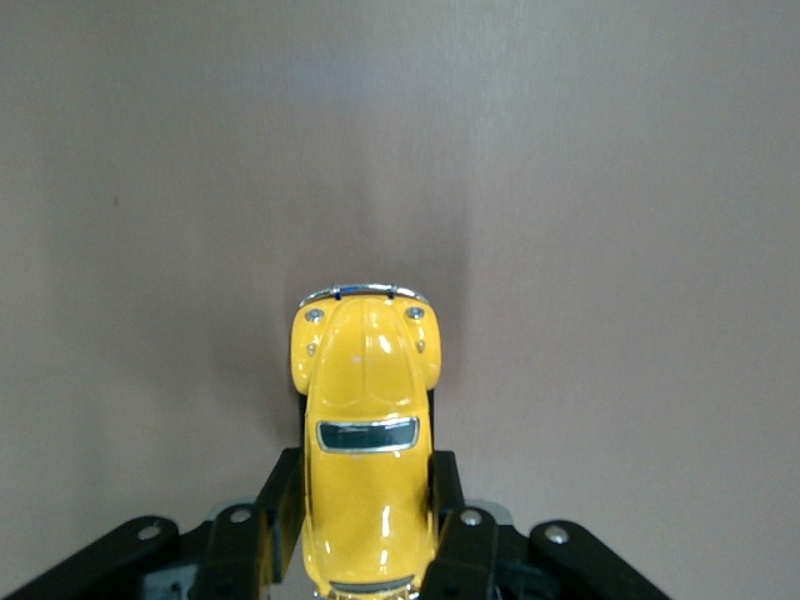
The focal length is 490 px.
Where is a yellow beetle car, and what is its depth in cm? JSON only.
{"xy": [365, 450], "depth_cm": 13.0}
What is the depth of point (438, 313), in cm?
16.1
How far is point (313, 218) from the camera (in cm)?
15.4
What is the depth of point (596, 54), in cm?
15.4
